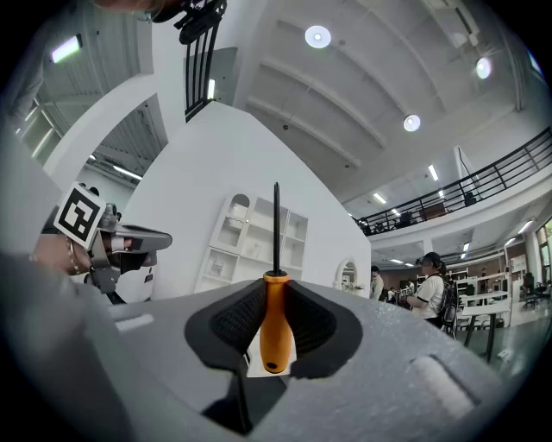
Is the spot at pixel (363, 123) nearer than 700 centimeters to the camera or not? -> yes
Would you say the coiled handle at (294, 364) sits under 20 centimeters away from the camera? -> This photo doesn't show any coiled handle.
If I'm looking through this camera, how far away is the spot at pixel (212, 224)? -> 120 centimeters
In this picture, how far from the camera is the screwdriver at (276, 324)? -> 10 centimeters
